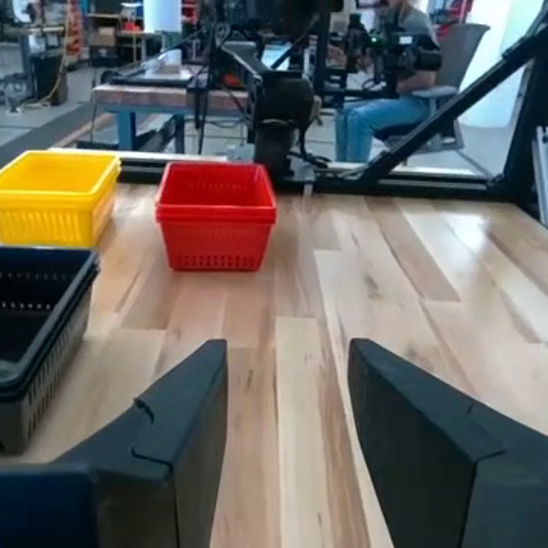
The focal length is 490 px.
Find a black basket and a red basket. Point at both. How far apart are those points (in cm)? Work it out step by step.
Black basket: pixel (5, 332), depth ≈ 36.6 cm
Red basket: pixel (210, 248), depth ≈ 47.5 cm
Gap in the image plane ≈ 16.0 cm
Depth gap = 47.5 − 36.6 = 10.9 cm
Distance = √(gap in the image plane² + depth gap²) = √(16.0² + 10.9²) = 19.4 cm
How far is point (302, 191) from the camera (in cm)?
72.3
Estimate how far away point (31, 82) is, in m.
3.989
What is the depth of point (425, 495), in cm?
7.2
